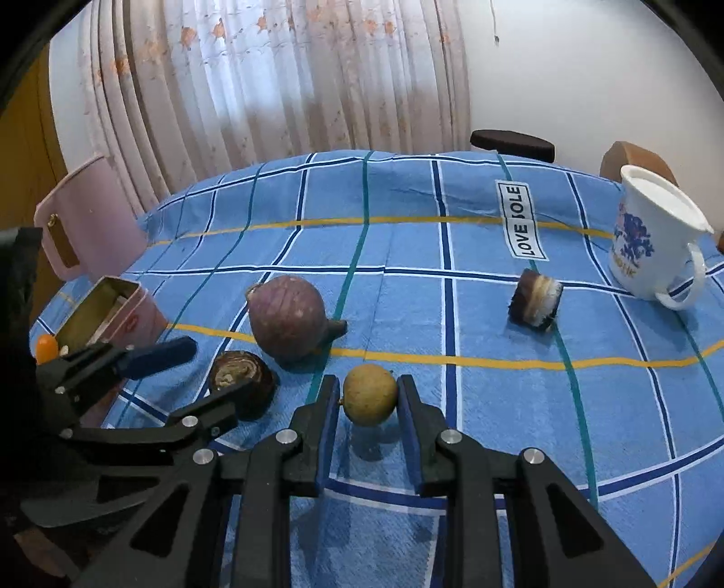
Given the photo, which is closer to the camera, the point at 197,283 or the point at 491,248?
the point at 491,248

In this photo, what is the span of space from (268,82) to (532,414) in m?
1.341

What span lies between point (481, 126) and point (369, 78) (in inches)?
48.18

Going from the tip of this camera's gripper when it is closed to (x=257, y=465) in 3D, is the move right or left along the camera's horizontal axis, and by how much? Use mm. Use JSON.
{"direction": "left", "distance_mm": 29}

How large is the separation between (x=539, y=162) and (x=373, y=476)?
333 millimetres

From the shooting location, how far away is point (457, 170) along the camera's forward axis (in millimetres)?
247

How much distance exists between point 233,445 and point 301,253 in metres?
0.181

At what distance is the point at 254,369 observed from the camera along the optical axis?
14.7cm

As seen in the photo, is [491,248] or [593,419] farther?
[491,248]

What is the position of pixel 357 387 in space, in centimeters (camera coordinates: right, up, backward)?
(-0.3, -3.0, -10.7)

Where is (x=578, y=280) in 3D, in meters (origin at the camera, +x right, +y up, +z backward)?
(0.181, 0.026, -0.183)

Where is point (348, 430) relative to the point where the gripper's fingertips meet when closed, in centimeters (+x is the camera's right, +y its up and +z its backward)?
(-0.9, -2.4, -0.2)

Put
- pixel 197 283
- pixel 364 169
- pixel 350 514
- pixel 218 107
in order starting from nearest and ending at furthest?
pixel 350 514 < pixel 197 283 < pixel 364 169 < pixel 218 107

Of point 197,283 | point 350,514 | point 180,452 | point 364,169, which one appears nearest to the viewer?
point 180,452

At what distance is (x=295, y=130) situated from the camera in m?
1.043

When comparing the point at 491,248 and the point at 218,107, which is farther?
the point at 218,107

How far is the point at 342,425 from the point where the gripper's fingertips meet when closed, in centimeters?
2.6

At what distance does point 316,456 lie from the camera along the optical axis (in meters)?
0.069

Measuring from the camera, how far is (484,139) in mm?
1449

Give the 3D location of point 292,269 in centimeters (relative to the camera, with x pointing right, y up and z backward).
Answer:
(-6.4, 3.7, -23.9)

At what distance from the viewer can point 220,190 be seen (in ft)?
1.108

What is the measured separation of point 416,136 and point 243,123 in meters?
1.178

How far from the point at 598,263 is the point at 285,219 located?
13.47 inches

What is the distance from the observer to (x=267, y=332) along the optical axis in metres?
0.144

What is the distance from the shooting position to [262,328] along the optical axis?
14.5 cm

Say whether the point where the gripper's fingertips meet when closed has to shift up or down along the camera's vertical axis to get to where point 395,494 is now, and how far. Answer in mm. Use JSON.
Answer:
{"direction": "down", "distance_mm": 46}

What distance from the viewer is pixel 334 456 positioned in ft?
0.401
